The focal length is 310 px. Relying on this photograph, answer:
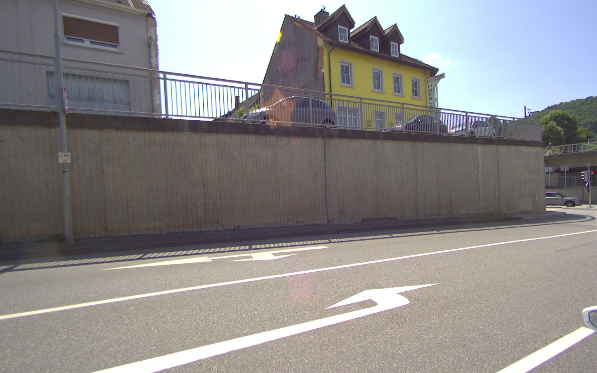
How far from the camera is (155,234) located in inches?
332

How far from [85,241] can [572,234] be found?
14.6 metres

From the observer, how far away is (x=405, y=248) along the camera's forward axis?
7.55m

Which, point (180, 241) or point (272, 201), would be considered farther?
point (272, 201)

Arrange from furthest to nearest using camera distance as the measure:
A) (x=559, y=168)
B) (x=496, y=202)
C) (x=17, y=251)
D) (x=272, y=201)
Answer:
1. (x=559, y=168)
2. (x=496, y=202)
3. (x=272, y=201)
4. (x=17, y=251)

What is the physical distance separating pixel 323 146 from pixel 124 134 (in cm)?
639

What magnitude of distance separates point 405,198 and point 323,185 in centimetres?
446

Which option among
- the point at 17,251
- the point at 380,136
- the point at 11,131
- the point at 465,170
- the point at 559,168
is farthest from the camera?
the point at 559,168

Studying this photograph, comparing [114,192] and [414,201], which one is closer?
[114,192]

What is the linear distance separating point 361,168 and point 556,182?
1700 inches

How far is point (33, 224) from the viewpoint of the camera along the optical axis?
7130mm

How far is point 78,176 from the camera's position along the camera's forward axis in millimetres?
7539

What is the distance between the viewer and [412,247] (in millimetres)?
7753

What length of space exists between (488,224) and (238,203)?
416 inches

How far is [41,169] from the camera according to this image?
23.7ft

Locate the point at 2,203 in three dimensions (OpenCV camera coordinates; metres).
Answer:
(-6.70, 0.32, 6.86)

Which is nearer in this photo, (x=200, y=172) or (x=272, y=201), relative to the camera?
(x=200, y=172)

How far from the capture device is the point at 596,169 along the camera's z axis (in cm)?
4722

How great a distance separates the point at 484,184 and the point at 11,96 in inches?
893

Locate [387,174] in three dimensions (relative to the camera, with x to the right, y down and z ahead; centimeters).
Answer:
(370, -60, 1308)

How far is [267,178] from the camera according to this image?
10.2m

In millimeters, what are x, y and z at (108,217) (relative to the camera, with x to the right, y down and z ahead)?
(-4940, 703, 7871)

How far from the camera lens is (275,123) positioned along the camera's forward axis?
10284 mm
